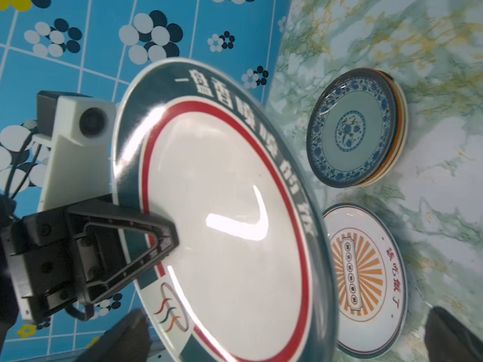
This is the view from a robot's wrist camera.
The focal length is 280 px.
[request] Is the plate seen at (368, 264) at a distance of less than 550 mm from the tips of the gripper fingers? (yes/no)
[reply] Yes
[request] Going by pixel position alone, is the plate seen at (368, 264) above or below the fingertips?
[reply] Above
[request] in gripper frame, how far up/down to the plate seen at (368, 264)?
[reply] 178 mm down
